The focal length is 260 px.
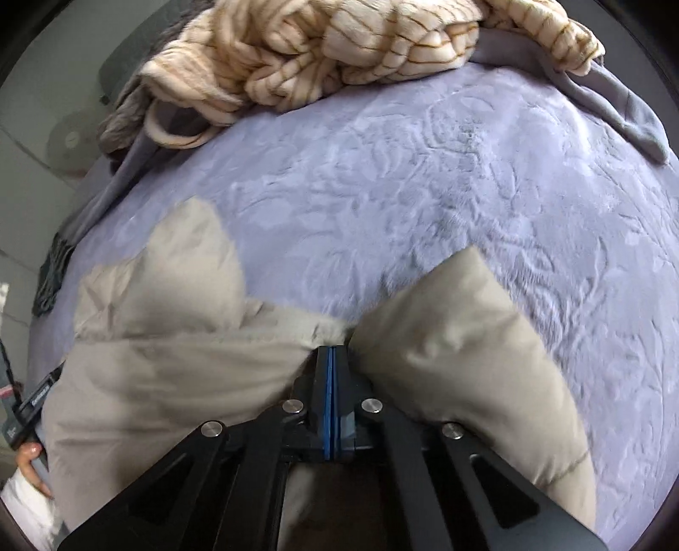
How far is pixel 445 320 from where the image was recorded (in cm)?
8.4

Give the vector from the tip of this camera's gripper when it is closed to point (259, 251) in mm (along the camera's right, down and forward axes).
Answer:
(-45, -59, 23)

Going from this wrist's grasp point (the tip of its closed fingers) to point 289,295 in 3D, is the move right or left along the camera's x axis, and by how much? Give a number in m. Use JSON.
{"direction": "left", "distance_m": 0.024}

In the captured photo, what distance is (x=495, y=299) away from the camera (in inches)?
3.28

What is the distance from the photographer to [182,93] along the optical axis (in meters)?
0.178

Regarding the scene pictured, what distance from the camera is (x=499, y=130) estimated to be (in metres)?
0.125

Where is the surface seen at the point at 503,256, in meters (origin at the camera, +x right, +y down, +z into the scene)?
(0.080, -0.015, 0.102)

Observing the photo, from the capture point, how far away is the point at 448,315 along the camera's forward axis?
0.277 feet

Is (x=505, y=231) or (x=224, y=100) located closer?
(x=505, y=231)

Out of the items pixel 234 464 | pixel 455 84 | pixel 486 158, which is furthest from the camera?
pixel 455 84

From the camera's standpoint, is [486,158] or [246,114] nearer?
[486,158]

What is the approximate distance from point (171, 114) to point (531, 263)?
1.275 ft

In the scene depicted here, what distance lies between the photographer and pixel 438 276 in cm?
9.5

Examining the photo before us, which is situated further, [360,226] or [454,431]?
[360,226]

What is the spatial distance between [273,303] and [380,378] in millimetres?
66

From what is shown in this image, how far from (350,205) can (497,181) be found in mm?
86

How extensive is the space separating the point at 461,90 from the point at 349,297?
0.659ft

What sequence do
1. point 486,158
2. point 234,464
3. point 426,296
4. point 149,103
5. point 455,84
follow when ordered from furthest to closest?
point 149,103 > point 455,84 > point 486,158 > point 426,296 > point 234,464

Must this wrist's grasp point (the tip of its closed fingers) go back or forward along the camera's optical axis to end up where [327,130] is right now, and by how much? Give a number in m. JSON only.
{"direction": "forward", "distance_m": 0.058}

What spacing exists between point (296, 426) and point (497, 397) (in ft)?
0.202

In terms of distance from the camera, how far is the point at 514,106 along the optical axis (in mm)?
129

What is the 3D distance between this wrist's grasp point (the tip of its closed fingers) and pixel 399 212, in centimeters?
8.4

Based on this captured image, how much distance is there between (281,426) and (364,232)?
0.328 feet

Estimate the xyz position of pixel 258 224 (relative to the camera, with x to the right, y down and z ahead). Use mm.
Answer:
(-49, -42, 163)

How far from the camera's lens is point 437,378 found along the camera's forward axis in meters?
0.076

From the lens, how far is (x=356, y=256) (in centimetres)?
13.0

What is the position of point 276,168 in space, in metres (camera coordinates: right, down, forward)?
(-0.044, -0.094, 0.185)
